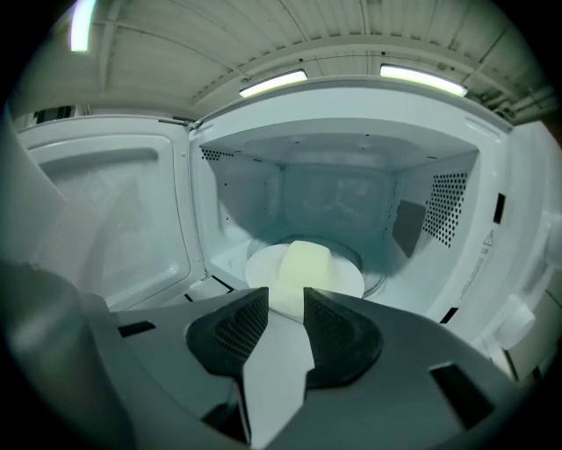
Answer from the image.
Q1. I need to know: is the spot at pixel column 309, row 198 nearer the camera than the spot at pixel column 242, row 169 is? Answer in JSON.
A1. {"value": false}

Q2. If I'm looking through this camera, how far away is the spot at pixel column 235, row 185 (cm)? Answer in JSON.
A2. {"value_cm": 23.4}

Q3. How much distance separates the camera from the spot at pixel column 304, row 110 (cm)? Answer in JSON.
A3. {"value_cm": 7.9}

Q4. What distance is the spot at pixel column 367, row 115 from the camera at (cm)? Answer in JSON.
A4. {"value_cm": 6.3}

